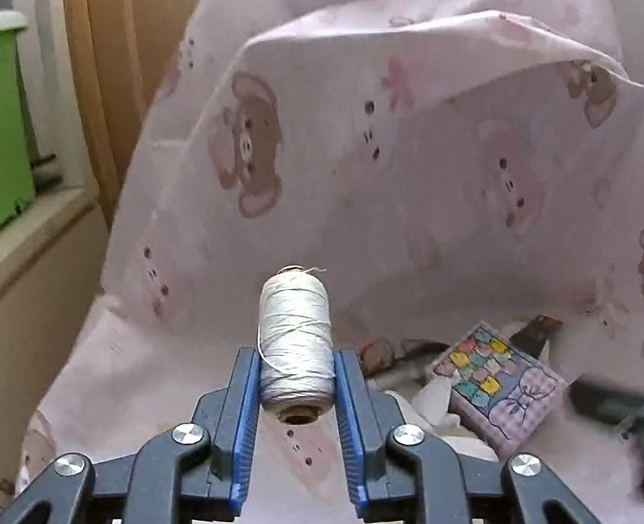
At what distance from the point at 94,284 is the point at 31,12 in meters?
0.414

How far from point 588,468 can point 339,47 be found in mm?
293

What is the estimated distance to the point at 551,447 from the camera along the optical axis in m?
0.188

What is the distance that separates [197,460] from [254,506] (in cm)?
12.8

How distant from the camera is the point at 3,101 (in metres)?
0.340

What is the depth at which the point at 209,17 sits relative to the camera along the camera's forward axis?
0.313m

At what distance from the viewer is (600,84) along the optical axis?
0.193m

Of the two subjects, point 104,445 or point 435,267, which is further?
point 435,267

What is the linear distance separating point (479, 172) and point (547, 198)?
0.186 ft

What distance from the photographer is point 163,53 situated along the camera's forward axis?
551 millimetres

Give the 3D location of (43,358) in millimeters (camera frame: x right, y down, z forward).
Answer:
(-349, 124, 394)

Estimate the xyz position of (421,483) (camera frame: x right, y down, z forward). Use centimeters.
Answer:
(2.0, 4.2, 6.5)

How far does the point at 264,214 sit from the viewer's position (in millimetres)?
270

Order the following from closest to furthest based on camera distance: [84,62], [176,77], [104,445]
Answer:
[104,445] < [176,77] < [84,62]

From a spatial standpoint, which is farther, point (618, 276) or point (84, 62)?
point (84, 62)

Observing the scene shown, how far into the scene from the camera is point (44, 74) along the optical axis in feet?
1.271

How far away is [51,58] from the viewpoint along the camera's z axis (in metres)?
0.374

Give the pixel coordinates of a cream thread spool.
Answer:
[296, 336]
